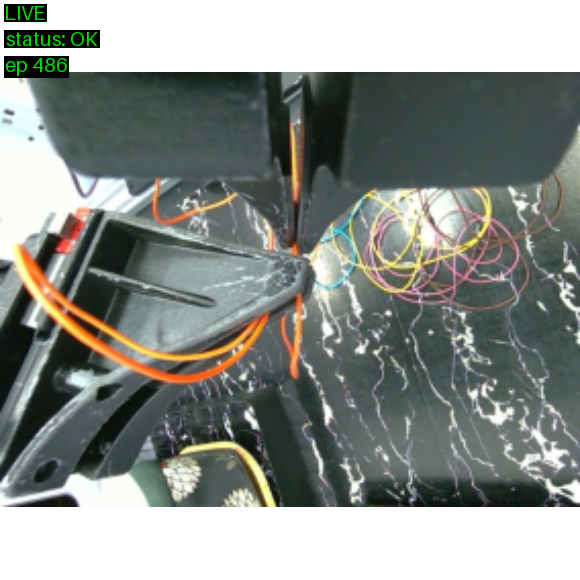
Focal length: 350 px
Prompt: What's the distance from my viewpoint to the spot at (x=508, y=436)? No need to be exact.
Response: 347 millimeters.

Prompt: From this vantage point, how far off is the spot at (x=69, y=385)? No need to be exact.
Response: 118 millimeters.

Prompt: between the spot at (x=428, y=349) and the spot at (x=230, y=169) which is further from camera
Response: The spot at (x=428, y=349).

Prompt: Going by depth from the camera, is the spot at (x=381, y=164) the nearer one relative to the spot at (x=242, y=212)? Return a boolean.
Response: True

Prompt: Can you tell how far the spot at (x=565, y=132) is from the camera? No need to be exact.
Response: 31 millimeters.

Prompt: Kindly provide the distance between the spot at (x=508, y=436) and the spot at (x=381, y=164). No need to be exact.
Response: 410 millimeters.

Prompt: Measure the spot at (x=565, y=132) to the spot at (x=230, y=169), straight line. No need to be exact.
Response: 30 millimeters.

